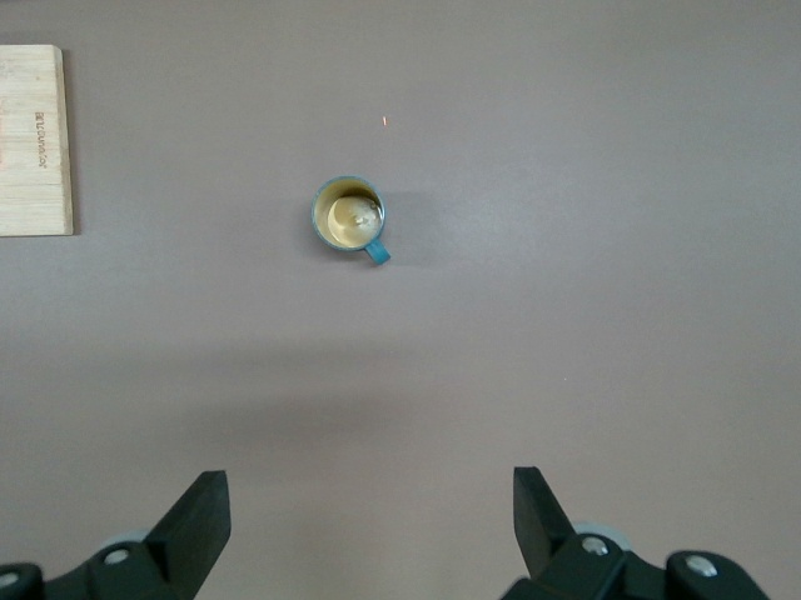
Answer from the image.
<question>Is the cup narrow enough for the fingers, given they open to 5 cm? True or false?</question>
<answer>false</answer>
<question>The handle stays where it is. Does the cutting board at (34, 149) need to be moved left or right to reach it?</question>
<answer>right</answer>
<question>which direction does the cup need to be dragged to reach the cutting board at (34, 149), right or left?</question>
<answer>left</answer>
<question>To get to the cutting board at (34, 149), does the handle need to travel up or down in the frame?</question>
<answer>up</answer>
